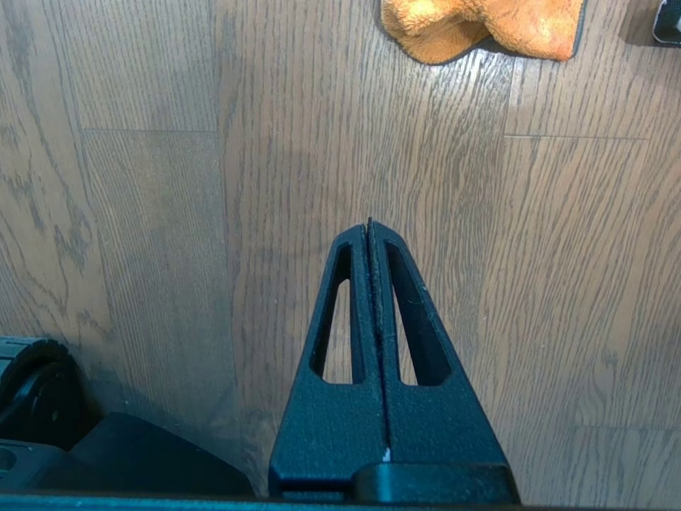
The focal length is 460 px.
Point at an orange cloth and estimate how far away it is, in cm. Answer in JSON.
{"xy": [437, 27], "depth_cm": 34.0}
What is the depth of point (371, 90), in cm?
39.5
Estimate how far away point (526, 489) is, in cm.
54.0
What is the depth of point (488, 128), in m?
0.404
